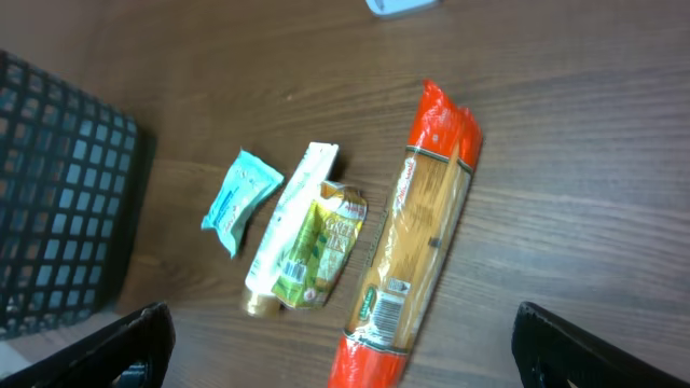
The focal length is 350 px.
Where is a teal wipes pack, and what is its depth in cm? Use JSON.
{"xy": [252, 181], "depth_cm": 45.5}
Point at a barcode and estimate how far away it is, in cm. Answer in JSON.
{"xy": [389, 303], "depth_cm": 30.9}
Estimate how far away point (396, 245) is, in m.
0.313
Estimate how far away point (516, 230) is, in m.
0.319
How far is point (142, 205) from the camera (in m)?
0.610
